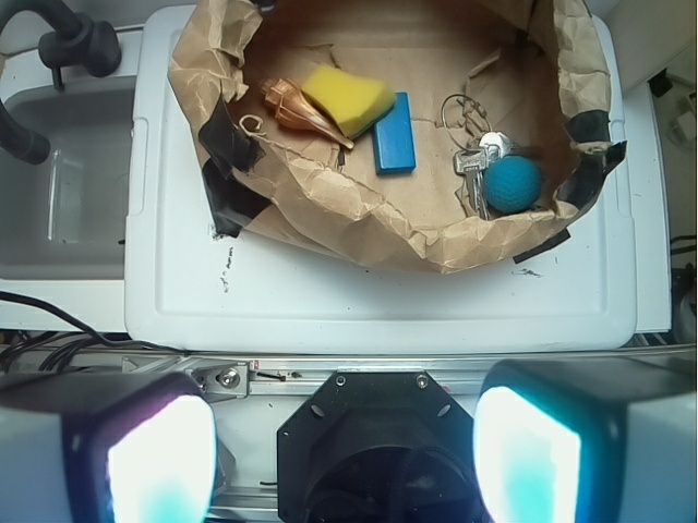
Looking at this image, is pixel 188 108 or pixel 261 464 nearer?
pixel 188 108

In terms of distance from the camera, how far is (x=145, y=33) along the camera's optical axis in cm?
30.7

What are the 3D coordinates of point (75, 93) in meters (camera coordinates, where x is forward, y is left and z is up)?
(0.310, 0.236, 0.160)

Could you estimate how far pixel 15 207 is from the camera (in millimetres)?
309

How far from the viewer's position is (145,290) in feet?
0.962

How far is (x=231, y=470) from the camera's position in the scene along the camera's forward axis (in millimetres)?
282

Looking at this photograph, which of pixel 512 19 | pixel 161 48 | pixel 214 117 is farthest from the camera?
pixel 161 48

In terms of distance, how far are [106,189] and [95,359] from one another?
14.8 centimetres

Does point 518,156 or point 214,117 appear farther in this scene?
point 518,156

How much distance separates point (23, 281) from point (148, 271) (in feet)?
0.411

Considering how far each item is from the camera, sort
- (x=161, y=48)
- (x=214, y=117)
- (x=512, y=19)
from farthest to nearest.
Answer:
(x=161, y=48), (x=512, y=19), (x=214, y=117)

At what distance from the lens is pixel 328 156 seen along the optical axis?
29.2 cm

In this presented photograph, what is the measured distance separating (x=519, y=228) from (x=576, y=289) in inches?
6.28

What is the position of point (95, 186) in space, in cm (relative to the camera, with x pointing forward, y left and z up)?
(31.0, 21.1, 7.1)

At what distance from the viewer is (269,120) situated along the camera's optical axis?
0.295 meters

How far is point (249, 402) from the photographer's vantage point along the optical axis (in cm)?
28.7

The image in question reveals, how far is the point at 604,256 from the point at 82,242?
1.478 feet

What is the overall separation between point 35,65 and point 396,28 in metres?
0.341

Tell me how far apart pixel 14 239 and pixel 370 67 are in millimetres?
354

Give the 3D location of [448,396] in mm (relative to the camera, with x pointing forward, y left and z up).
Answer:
(264, -87, -96)

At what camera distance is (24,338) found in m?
0.299

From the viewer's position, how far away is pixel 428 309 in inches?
11.29
